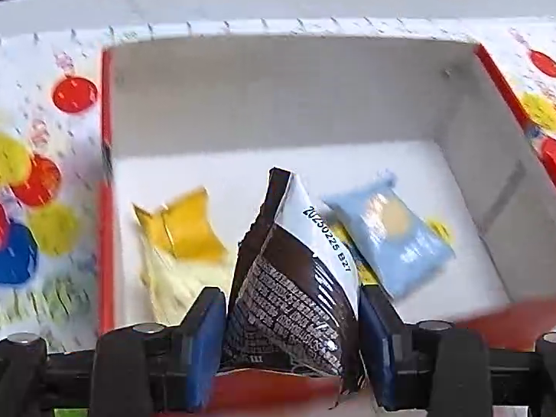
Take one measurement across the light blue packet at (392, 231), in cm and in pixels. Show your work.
Real span ≈ 8.2 cm
Edges: (362, 187), (426, 282)
Span in the image = √((426 − 362)² + (282 − 187)²) = 115 px
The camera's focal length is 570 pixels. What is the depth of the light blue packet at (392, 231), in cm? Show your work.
Depth = focal length × real span ÷ span in the image = 570 × 8.2 ÷ 115 = 40.6 cm
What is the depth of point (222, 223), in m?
0.41
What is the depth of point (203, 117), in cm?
41.8
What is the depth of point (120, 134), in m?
0.41
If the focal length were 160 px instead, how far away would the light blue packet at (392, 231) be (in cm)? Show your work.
Depth = focal length × real span ÷ span in the image = 160 × 8.2 ÷ 115 = 11.4 cm
